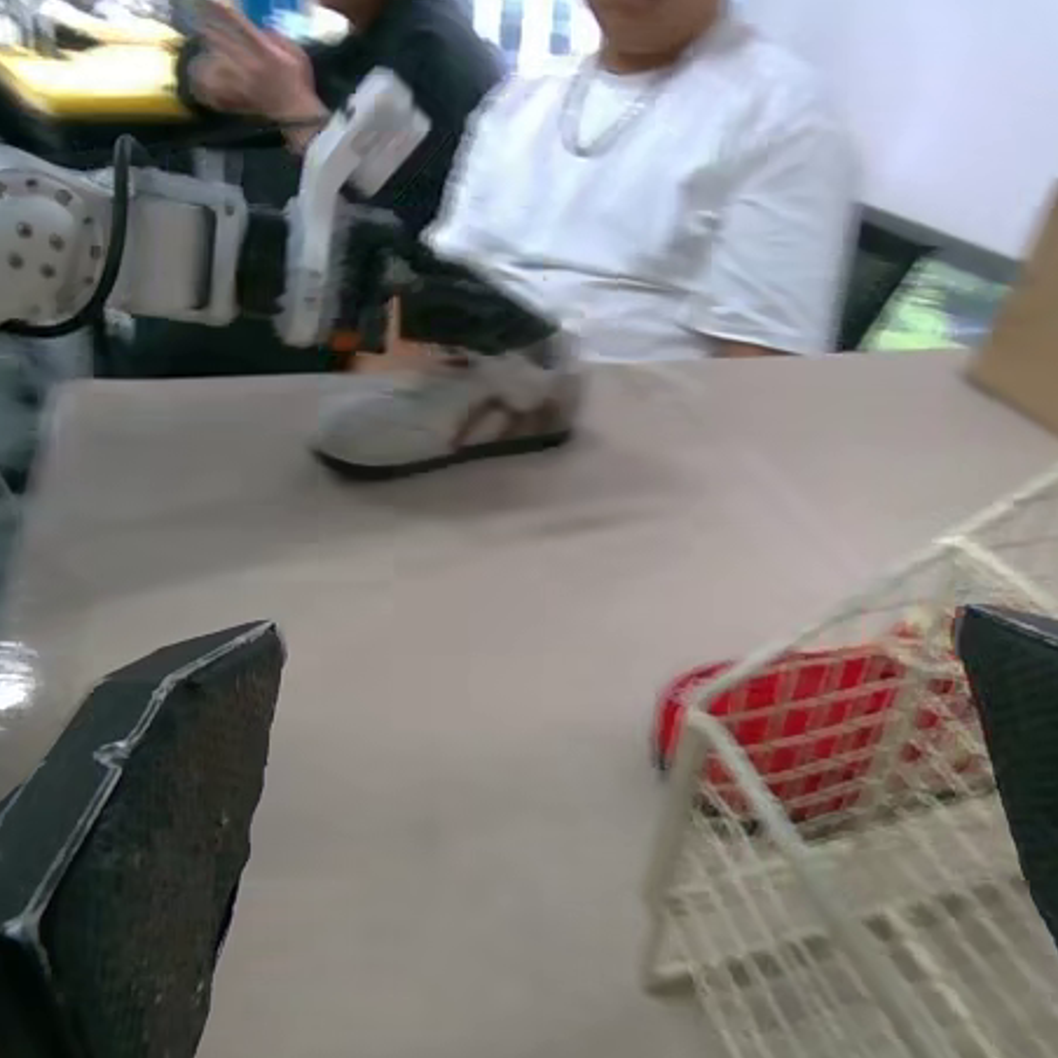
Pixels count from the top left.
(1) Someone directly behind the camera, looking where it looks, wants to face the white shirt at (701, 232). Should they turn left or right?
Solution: right
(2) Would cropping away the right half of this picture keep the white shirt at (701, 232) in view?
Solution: no
